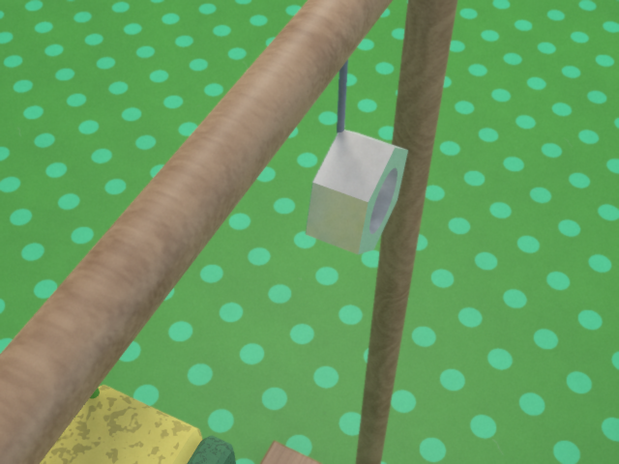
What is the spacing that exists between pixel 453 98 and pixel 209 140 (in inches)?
30.01

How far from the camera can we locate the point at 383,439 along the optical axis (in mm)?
521

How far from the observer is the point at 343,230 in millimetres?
243

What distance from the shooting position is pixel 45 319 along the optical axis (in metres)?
0.14

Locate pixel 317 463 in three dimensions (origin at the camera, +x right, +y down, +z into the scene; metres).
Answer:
(0.006, 0.169, 0.629)

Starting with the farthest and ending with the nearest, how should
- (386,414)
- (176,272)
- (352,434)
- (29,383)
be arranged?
(352,434) > (386,414) > (176,272) > (29,383)

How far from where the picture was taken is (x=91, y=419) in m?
0.16

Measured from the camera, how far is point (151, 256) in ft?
0.51

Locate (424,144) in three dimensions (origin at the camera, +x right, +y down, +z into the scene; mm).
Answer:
(43, -33, 326)

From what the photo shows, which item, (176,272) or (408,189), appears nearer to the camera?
(176,272)

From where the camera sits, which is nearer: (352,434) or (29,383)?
(29,383)

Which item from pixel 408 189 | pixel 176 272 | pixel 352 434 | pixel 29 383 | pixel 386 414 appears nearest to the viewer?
pixel 29 383

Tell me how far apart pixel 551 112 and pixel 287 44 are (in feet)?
2.46

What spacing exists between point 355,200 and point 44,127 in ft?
2.30

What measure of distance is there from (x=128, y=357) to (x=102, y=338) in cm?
57.1

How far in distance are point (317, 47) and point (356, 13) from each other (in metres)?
0.02

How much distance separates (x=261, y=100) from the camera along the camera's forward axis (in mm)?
179

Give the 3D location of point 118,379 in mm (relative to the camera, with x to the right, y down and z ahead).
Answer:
(-152, 118, 686)

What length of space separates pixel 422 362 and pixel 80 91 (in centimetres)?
46.7

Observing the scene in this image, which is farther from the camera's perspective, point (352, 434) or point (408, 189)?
point (352, 434)

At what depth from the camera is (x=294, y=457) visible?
632 mm

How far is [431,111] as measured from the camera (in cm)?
31.4

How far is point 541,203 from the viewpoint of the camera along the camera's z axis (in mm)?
810
